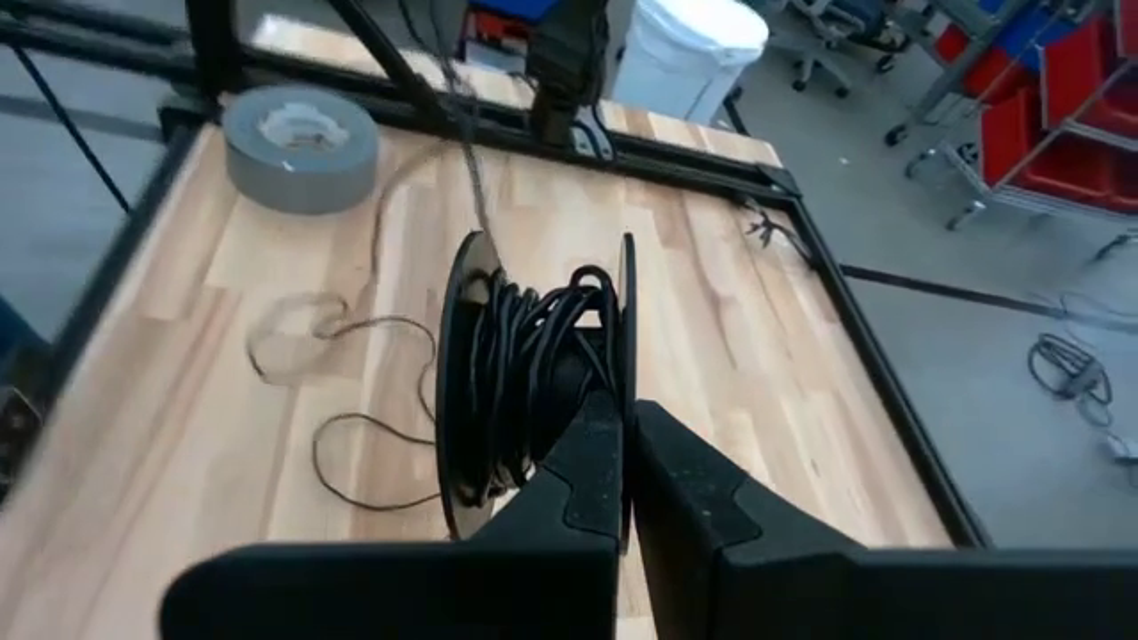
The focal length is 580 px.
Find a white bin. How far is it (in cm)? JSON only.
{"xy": [697, 38], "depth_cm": 166.1}
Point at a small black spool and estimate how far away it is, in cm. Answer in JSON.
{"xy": [472, 472], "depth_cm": 11.5}
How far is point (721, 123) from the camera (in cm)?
273.3
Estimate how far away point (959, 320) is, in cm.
230.5
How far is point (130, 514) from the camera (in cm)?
34.3
